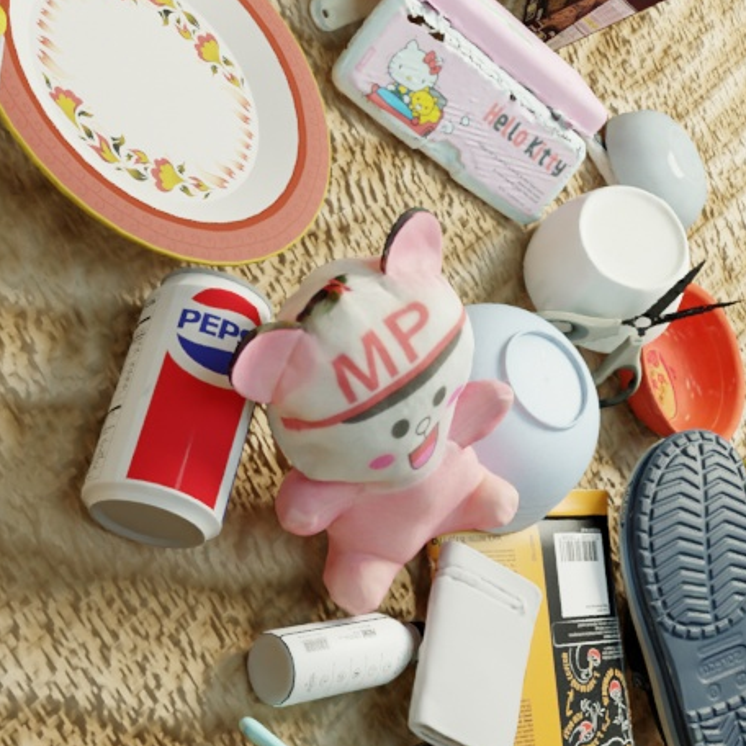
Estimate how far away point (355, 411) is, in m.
0.757
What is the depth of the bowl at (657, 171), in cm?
115.6
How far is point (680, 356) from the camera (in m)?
1.101
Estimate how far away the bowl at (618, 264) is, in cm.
104.0
